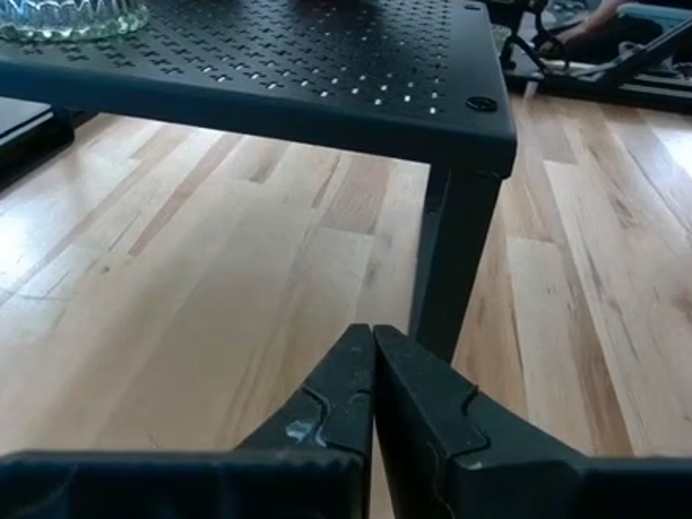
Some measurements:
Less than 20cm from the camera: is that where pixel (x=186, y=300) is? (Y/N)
N

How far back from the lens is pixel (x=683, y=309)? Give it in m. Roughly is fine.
The depth is 0.31m.

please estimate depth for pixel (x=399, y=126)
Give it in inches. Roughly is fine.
Pixel (x=399, y=126) sits about 6in away.

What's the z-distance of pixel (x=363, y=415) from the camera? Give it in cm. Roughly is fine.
Roughly 7cm.

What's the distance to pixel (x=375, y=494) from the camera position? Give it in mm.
Estimated at 199mm.

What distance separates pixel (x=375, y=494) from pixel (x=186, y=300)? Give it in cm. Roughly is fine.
Close to 15cm.

